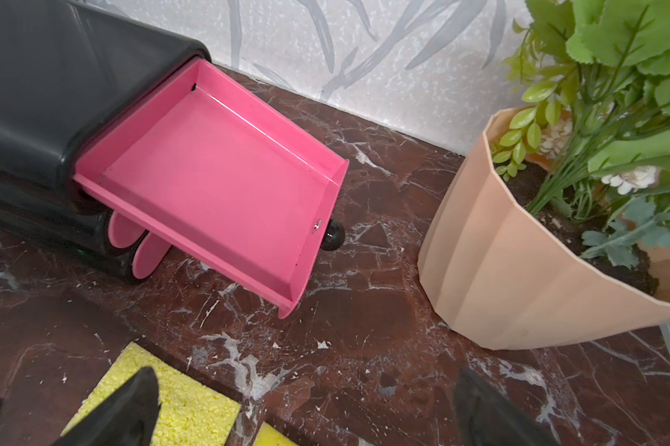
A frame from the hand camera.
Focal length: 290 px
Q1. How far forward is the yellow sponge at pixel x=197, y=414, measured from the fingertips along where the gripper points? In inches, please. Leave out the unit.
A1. 3.6

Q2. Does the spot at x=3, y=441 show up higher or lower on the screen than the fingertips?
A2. lower

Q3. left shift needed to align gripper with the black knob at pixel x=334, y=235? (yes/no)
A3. no

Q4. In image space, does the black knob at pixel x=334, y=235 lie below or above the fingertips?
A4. above

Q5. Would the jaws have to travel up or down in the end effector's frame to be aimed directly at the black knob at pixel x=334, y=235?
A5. down

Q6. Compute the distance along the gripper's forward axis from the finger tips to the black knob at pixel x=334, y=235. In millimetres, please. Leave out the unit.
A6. 191

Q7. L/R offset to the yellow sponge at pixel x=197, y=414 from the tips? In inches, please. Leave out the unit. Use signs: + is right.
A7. -3.7

